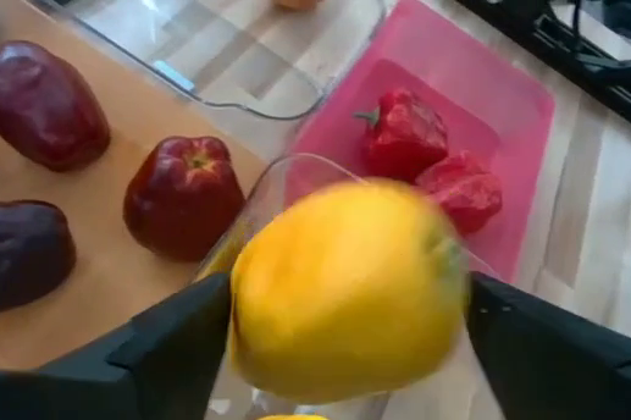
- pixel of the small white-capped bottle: Not visible.
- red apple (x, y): x=181, y=197
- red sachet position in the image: No red sachet in view.
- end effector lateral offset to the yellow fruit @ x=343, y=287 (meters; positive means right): -0.004
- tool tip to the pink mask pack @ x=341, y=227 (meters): Not found.
